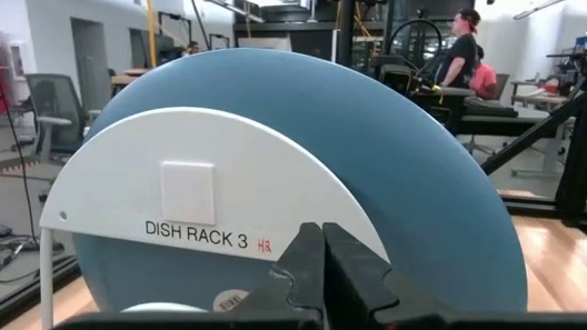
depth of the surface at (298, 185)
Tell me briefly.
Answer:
The surface at (298, 185) sits about 144 mm away.
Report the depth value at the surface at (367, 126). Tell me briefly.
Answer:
Around 144 mm.
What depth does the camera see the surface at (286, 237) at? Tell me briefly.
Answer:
Its depth is about 149 mm.
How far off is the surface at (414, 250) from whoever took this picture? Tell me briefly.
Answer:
Close to 145 mm.
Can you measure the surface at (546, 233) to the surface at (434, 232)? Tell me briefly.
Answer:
Looks like 623 mm.
